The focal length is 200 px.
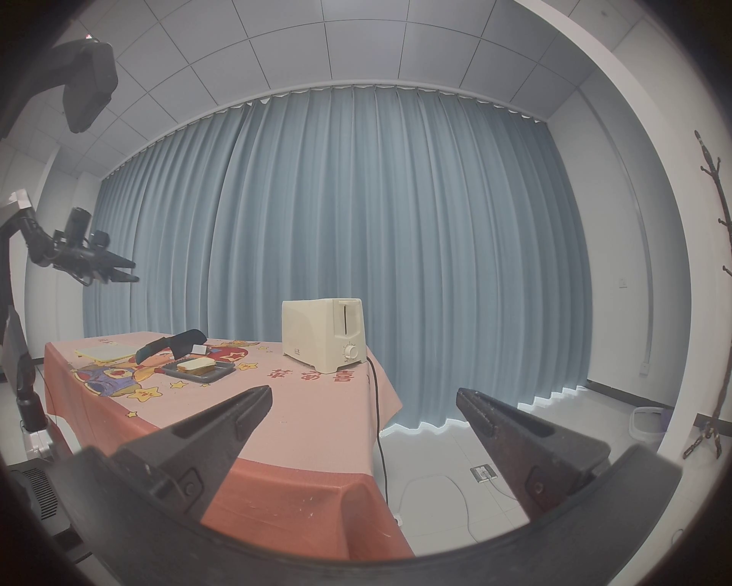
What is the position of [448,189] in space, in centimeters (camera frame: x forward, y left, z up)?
(124.3, -58.3, 72.7)

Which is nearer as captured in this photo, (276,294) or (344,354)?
(344,354)

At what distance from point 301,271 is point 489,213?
135.2cm

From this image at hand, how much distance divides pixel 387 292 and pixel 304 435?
1.049 meters

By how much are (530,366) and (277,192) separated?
7.283ft

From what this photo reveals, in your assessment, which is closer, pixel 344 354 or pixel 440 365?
pixel 344 354

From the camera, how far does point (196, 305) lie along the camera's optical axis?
1202 millimetres

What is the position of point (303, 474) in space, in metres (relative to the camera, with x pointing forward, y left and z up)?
(0.137, 0.056, -0.164)

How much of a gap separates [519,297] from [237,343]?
1.652m

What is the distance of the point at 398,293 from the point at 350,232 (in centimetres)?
47.9

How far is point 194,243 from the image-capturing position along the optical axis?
4.012ft

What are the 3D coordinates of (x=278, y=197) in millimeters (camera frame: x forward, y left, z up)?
(1249, 607, 670)

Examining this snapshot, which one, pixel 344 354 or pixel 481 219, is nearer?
pixel 344 354

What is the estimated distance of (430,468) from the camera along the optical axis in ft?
2.715

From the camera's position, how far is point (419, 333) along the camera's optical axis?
1197 millimetres

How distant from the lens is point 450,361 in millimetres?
1193

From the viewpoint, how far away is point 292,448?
6.73 inches

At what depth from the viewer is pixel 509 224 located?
1213 millimetres

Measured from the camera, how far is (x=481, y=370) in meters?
1.180

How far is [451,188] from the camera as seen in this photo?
1.242 m

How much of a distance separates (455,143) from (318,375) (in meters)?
1.787
